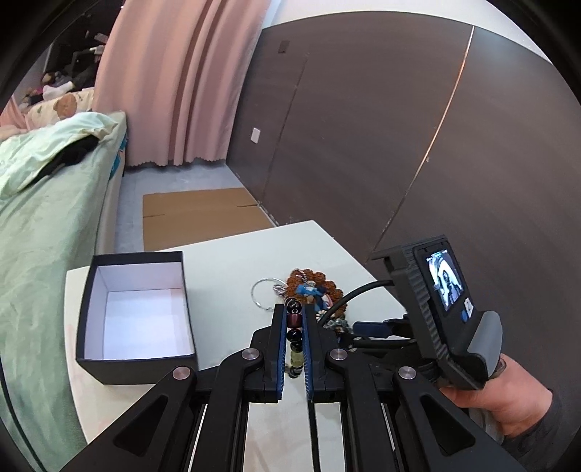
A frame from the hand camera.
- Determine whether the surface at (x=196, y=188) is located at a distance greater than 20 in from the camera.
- yes
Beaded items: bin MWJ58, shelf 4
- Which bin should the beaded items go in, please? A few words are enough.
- Bin MWJ58
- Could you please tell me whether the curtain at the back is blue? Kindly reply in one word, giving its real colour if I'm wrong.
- Pink
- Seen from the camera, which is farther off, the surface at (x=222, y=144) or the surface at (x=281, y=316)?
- the surface at (x=222, y=144)
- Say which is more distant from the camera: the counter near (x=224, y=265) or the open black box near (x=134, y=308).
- the counter
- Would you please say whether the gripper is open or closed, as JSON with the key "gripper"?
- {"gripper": "open"}
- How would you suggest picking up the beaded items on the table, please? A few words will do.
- Gently, without pulling on the strings.
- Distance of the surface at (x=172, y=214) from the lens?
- 39.6 in
